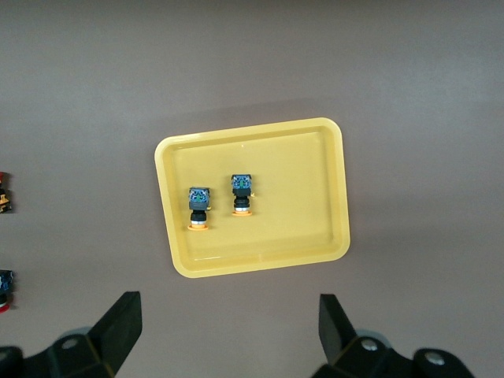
**Question:** How much farther forward along the approach axis is the yellow tray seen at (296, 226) than the fingertips?
**Answer:** ~0.421 meters

**Question:** Which way is the yellow tray, left or right of the gripper jaws?
**Answer:** right

